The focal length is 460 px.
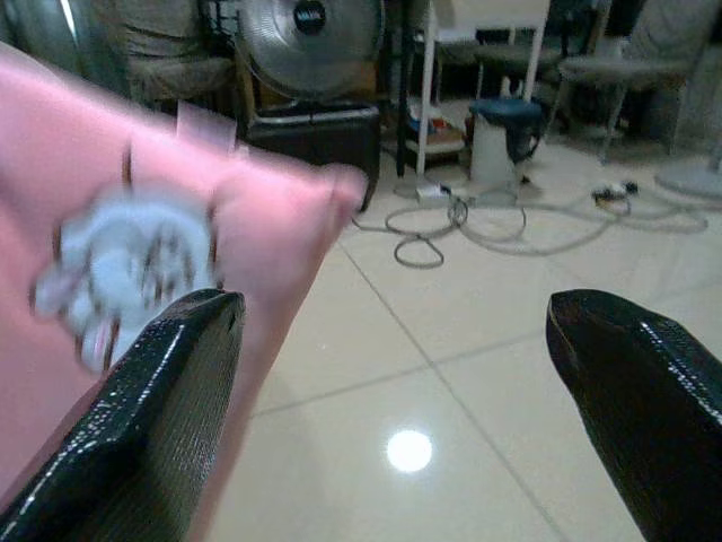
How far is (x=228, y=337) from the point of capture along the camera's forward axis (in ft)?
0.303

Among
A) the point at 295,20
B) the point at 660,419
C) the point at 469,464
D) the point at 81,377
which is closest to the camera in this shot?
the point at 660,419

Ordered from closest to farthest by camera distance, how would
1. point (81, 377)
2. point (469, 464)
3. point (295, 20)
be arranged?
point (81, 377) → point (469, 464) → point (295, 20)

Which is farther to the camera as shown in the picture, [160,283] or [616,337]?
[160,283]

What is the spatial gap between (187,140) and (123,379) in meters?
0.200

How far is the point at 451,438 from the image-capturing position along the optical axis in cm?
80.8

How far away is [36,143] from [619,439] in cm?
24.4

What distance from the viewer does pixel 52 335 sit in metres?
0.214

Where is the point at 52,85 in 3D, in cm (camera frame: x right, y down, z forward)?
(-14.1, -8.5, 21.6)

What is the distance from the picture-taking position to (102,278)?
216 mm

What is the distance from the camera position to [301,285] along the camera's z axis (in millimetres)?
241

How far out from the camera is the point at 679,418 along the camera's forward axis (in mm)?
65

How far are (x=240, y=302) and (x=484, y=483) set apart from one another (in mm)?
757

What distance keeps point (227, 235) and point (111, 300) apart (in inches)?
2.42

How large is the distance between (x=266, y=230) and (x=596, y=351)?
18.7cm

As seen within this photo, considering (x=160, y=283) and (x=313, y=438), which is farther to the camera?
(x=313, y=438)

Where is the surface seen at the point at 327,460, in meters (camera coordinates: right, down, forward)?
(-0.050, 0.325, 0.780)

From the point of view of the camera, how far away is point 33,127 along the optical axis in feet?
0.684

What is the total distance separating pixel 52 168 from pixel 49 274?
4.8 cm

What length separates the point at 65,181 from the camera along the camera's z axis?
21.1cm

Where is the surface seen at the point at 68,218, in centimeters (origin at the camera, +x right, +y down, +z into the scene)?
(-13.2, -2.2, 21.2)

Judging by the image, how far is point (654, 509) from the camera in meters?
0.072
